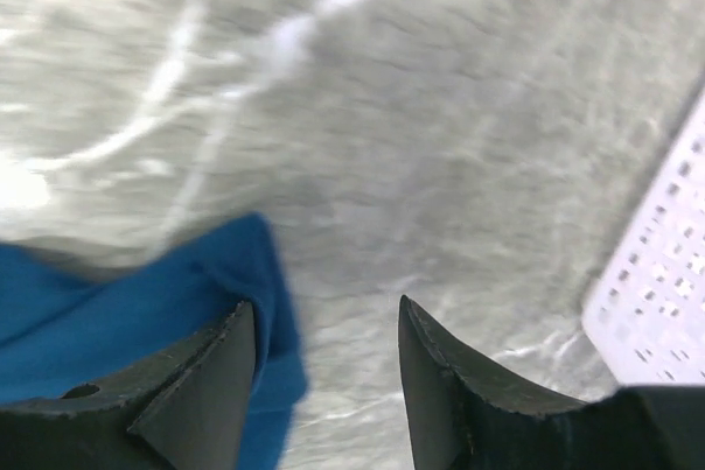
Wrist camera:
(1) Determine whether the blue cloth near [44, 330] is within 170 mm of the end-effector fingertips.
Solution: yes
